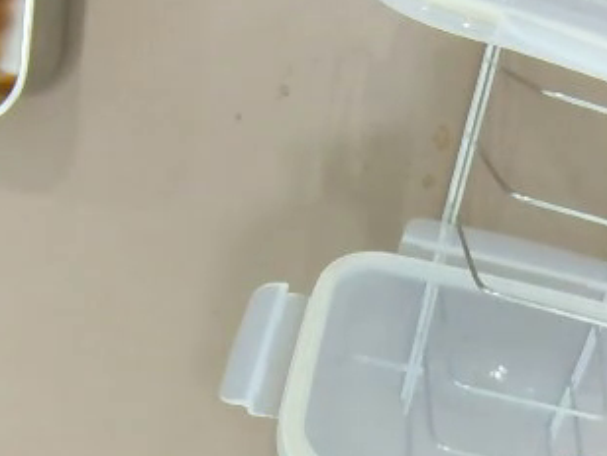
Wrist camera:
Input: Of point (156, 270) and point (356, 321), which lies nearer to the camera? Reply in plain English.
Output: Weighing point (156, 270) against point (356, 321) for camera distance, the nearer is point (356, 321).
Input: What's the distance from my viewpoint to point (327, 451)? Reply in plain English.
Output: From where the picture was taken, point (327, 451) is about 24.4 centimetres away.
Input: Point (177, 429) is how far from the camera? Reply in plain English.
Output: Looking through the camera, point (177, 429) is about 40.5 centimetres away.
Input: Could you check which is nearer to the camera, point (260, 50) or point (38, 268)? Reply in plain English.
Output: Looking at point (260, 50) and point (38, 268), what sits nearer the lens is point (260, 50).
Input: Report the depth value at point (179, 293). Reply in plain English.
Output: The image puts point (179, 293) at a depth of 38.1 centimetres.
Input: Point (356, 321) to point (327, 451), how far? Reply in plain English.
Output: Measured point to point, point (356, 321) and point (327, 451) are 6.5 centimetres apart.
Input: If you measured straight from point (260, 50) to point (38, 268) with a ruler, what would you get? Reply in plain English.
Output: Point (38, 268) lies at a distance from point (260, 50) of about 17.6 centimetres.
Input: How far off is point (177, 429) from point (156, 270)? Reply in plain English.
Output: The real-world distance between point (156, 270) and point (177, 429) is approximately 9.9 centimetres.
